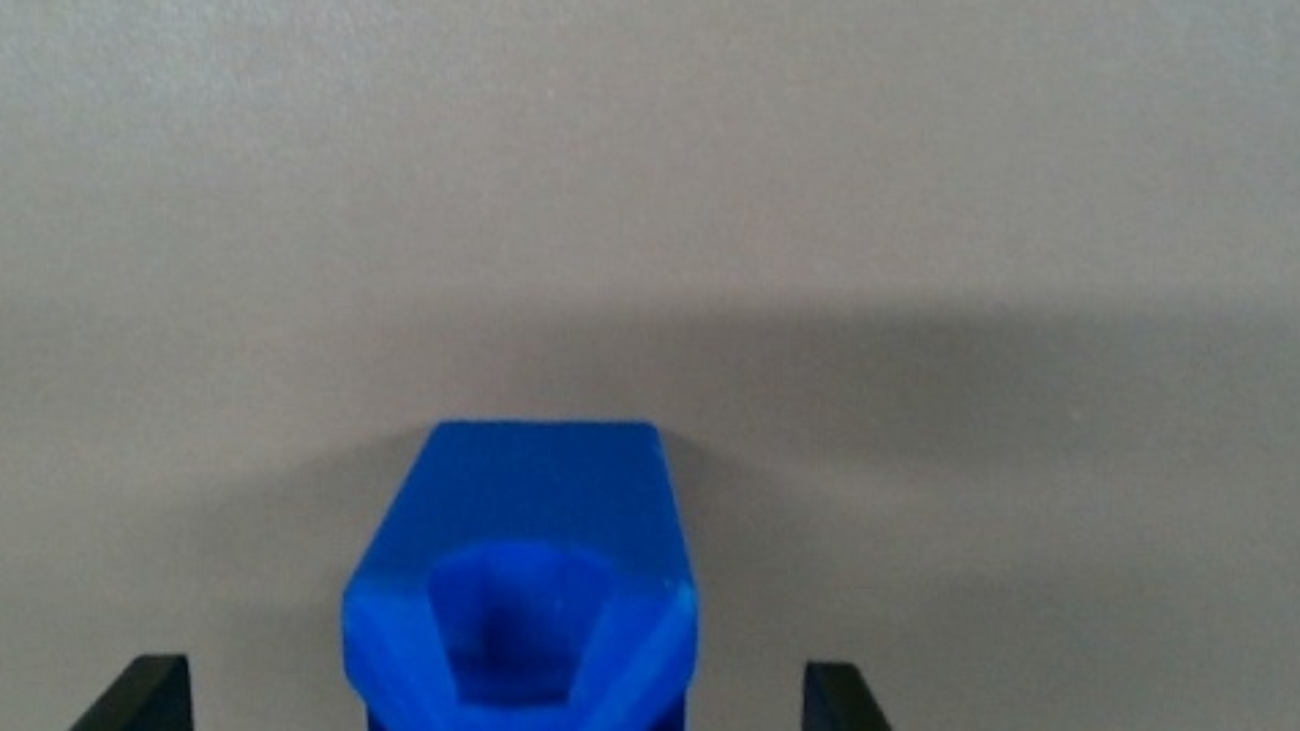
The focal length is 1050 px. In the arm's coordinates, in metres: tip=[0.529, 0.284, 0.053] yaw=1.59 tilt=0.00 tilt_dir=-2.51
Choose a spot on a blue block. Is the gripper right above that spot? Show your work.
Blue block: pixel (519, 623)
Spot straight below the gripper: (516, 659)
Error right in the image: about 0.001 m
Error up in the image: about 0.011 m
Image right, in the arm's axes = (cos(yaw), sin(yaw)) = (cos(1.59), sin(1.59)) = (-0.019, 1.000)
Image up, in the arm's axes = (-sin(yaw), cos(yaw)) = (-1.000, -0.019)
Move = error right * image right + error up * image up = 0.001 * (-0.019, 1.000) + 0.011 * (-1.000, -0.019) = (-0.011, 0.001) m
Goal = tip + move = (0.529, 0.284) + (-0.011, 0.001) = (0.518, 0.285) m
Distance to move = sqrt((-0.011)^2 + 0.001^2) = 0.011 m
Lined up (within 0.02 m)? 0.011 < 0.02, so yes
